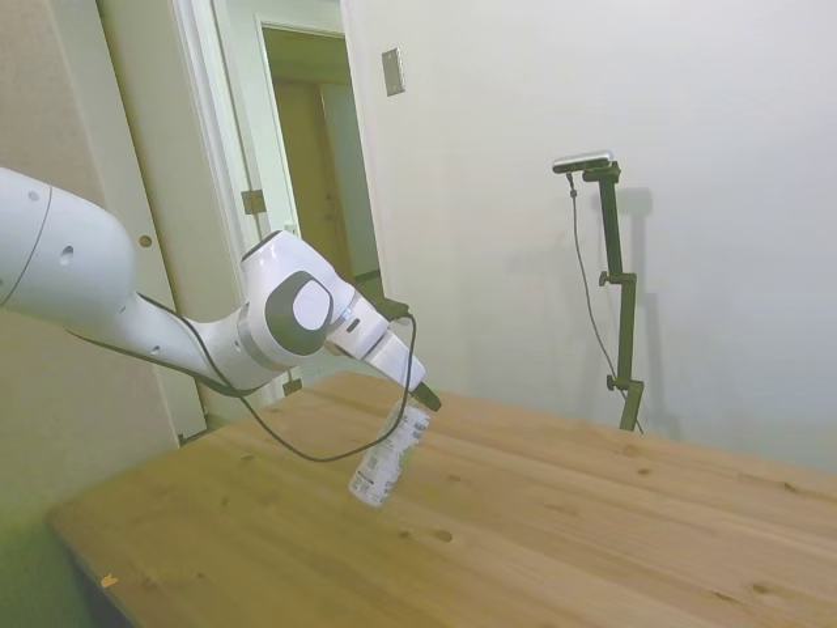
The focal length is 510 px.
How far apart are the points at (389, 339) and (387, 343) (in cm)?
0.5
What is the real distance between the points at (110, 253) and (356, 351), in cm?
28.9
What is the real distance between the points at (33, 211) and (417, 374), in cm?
42.7
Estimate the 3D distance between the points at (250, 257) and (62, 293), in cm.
22.5
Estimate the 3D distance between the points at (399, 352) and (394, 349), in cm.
0.8
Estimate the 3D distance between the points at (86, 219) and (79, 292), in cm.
6.1
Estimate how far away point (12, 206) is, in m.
0.385
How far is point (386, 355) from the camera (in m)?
0.644
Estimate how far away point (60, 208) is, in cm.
41.1
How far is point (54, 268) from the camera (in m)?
0.404
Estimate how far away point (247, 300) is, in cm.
59.5
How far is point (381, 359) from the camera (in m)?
0.642
